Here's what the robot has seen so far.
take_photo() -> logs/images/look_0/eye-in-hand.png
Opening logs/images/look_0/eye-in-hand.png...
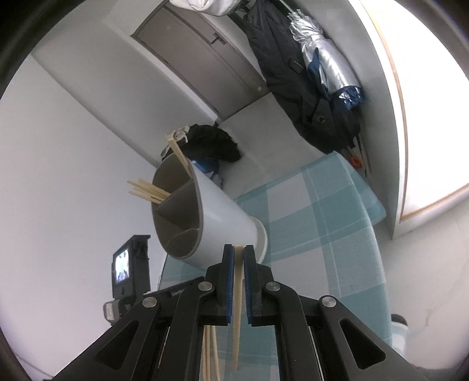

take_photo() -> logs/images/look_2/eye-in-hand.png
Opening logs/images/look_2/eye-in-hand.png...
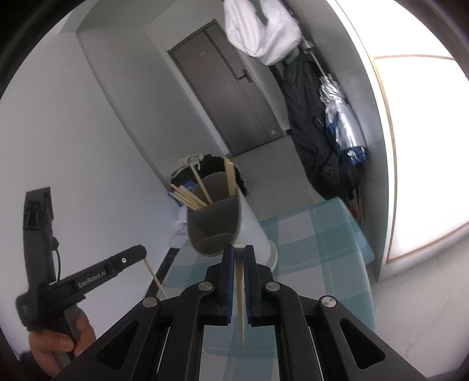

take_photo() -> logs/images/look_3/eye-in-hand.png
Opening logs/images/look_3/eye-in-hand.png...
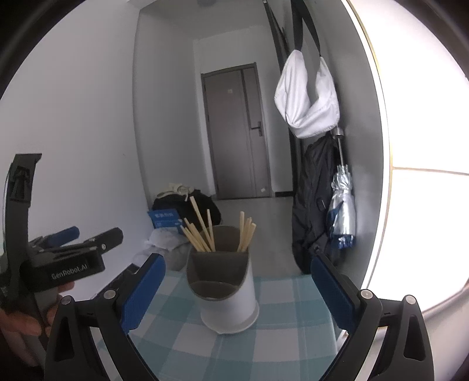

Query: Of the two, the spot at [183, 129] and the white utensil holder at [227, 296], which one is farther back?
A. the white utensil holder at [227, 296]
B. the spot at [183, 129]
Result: B
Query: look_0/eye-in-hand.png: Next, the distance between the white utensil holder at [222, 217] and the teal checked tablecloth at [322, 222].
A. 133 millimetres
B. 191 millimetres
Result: A
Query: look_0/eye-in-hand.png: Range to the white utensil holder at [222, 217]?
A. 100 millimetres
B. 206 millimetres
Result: B
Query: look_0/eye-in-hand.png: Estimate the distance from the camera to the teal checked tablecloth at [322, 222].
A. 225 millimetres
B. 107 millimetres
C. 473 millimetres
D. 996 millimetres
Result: A
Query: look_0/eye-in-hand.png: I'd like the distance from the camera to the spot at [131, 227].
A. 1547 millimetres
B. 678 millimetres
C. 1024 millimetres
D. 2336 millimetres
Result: C
